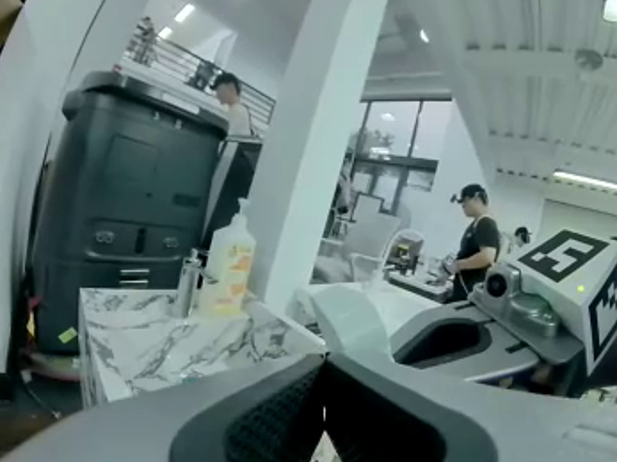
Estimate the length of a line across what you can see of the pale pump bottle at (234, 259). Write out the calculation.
True span ≈ 10.9 cm
Opposite edges: (208, 254), (252, 263)
Apparent span = √((252 - 208)² + (263 - 254)²) = 45 px
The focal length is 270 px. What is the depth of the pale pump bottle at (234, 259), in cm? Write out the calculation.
Distance from the camera = focal length × true span / apparent span = 270 × 10.9 / 45 = 65.4 cm
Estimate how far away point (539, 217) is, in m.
4.365
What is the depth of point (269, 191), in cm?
93.6
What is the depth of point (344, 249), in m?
2.013
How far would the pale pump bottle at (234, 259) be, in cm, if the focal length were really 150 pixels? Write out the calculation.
Distance from the camera = focal length × true span / apparent span = 150 × 10.9 / 45 = 36.3 cm
